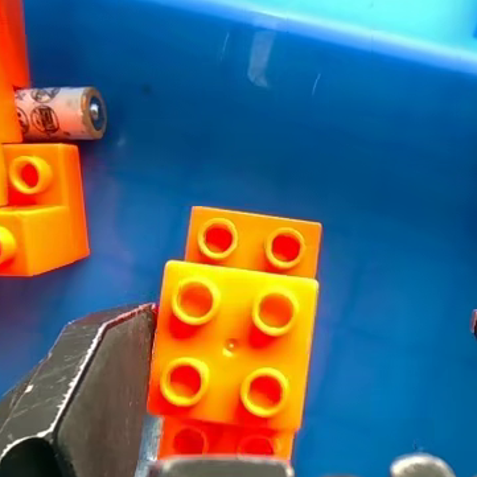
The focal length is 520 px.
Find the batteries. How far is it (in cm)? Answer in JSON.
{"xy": [53, 111], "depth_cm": 14.1}
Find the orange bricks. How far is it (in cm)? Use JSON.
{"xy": [238, 332], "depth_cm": 10.7}
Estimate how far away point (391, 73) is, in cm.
14.2
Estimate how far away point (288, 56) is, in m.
0.146
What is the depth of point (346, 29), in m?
0.143
